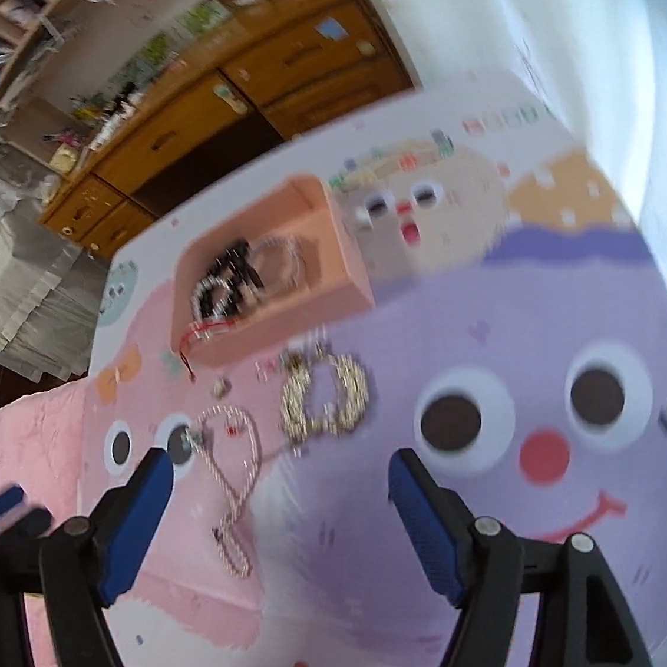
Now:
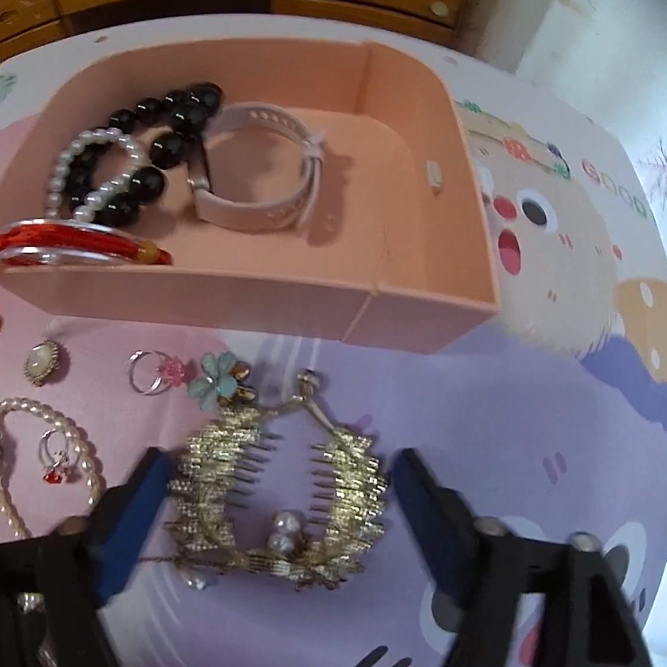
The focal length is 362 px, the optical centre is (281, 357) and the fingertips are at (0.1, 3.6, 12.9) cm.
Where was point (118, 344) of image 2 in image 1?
[248, 366]
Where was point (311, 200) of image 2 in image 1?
[298, 271]
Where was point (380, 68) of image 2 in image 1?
[302, 187]
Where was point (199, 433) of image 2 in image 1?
[284, 387]
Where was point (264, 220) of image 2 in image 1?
[285, 290]
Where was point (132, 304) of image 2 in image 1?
[246, 345]
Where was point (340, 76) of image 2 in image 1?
[290, 200]
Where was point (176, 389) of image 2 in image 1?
[276, 374]
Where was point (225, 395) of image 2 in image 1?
[290, 366]
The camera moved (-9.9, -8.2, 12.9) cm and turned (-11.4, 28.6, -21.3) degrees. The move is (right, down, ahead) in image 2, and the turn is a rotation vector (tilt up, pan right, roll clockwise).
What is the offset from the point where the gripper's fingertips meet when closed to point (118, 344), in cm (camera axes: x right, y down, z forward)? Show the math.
In image 1: (248, 366)
Lens distortion: small
Without the rotation = (248, 366) rotated by (11.4, -28.6, 21.3) degrees = (54, 233)
Shift in y = 233 - 344 = -111 px
Pixels from centre = 233 - 357 = -124 px
Depth = (focal length * move down - pixels from centre * move ahead) / shift = (362 * (-8.2) - (-124) * 12.9) / (-111) = (-2968.4 - (-1599.6)) / (-111) = -1368.8 / (-111) = 12.3 cm
Right of the camera ≈ -6.0 cm
Down from the camera ≈ -0.4 cm
Offset = (right, down, depth) - fingertips = (-6.0, -0.4, 12.3) - (0.1, 3.6, 12.9) = (-6.1, -4.0, -0.6) cm
Between the fingers? no
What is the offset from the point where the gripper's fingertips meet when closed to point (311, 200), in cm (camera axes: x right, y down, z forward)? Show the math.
In image 1: (298, 271)
Lens distortion: small
Without the rotation = (298, 271) rotated by (11.4, -28.6, 21.3) degrees = (156, 156)
Shift in x = 156 - 311 = -155 px
Pixels from centre = 156 - 281 = -125 px
Depth = (focal length * move right - pixels from centre * move ahead) / shift = (362 * (-9.9) - (-125) * 12.9) / (-155) = (-3583.8 - (-1612.5)) / (-155) = -1971.3 / (-155) = 12.7 cm
Right of the camera ≈ 1.2 cm
Down from the camera ≈ -5.9 cm
Offset = (right, down, depth) - fingertips = (1.2, -5.9, 12.7) - (0.1, 3.6, 12.9) = (1.1, -9.5, -0.2) cm
Between the fingers? no
